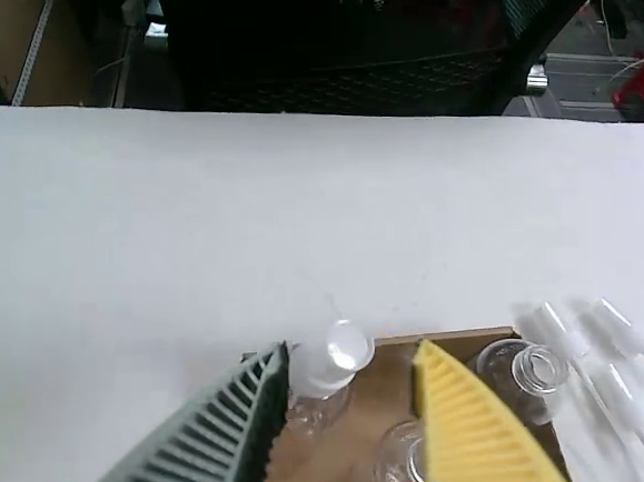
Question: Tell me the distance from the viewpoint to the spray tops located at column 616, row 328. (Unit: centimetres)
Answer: roughly 33.5 centimetres

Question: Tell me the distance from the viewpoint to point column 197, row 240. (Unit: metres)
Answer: roughly 0.331 metres

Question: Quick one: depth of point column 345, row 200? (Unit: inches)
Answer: roughly 14.1 inches

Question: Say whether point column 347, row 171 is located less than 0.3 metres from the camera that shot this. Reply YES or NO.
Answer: NO

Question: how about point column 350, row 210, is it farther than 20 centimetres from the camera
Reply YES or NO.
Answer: YES

